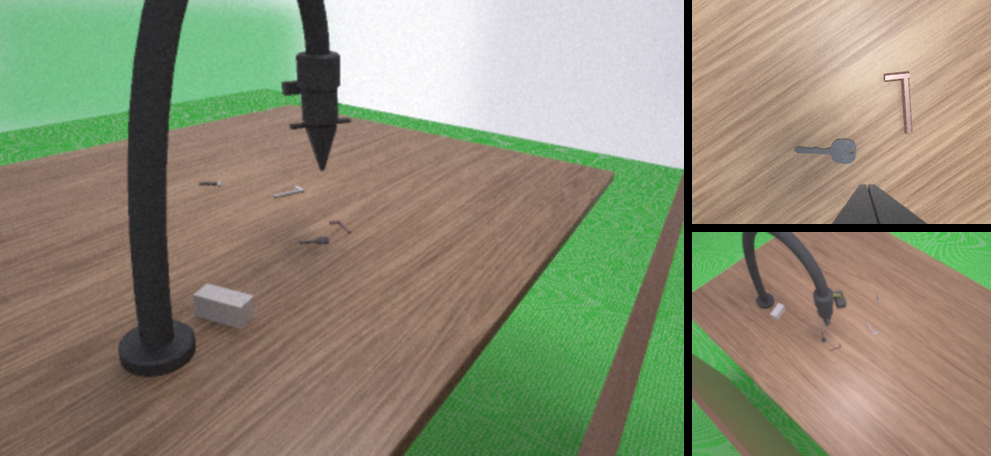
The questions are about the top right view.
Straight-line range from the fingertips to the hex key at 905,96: 5.4 in.
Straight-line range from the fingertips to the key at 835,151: 5.1 in.
